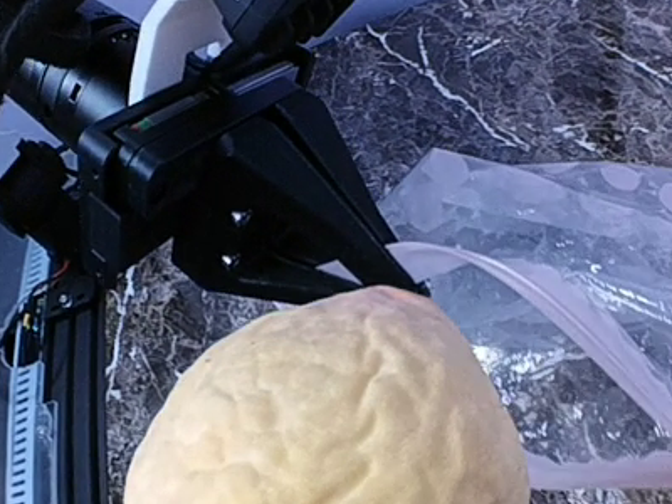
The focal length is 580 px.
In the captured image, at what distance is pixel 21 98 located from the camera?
19.9 cm

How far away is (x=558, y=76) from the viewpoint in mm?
515

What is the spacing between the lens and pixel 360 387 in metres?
0.079

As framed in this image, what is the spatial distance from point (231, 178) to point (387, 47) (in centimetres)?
51.1

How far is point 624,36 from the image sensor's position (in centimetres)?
51.9

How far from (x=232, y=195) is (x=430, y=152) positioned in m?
0.369

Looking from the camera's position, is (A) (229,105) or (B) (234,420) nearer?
(B) (234,420)

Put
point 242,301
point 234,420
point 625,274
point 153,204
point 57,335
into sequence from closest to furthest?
point 234,420
point 153,204
point 625,274
point 242,301
point 57,335

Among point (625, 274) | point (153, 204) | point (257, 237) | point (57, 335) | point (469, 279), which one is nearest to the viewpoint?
point (153, 204)

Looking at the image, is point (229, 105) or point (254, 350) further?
point (229, 105)

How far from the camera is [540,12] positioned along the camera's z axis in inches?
22.82

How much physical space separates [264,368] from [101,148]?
9.4 cm

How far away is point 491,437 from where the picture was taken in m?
0.079

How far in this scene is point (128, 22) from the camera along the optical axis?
0.646ft

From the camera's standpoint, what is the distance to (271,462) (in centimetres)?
7.3

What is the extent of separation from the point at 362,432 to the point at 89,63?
168 millimetres

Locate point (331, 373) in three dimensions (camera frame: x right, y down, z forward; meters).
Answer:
(-0.001, 0.017, 0.081)

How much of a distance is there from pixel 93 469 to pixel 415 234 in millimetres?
337

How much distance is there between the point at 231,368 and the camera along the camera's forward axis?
0.278ft

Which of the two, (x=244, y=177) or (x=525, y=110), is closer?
(x=244, y=177)

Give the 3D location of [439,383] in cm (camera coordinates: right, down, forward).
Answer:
(1.5, 1.9, 8.1)

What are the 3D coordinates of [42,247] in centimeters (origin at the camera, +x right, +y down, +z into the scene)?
(-31.8, -0.6, 57.1)

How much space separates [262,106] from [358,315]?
0.101 m
